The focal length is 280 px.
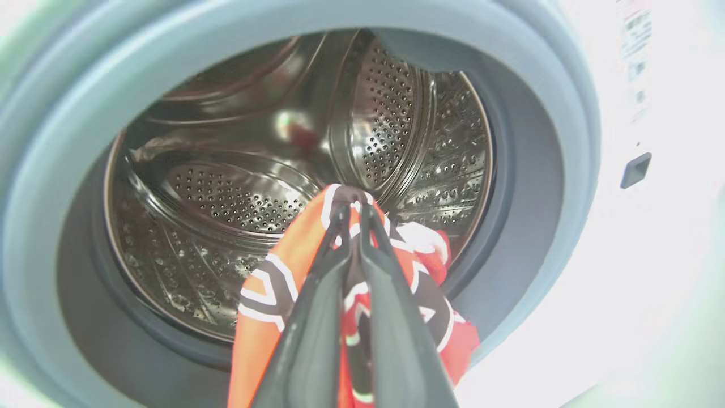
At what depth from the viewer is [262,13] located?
0.084 meters

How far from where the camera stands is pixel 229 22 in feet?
0.269

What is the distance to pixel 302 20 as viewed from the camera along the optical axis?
0.088 m
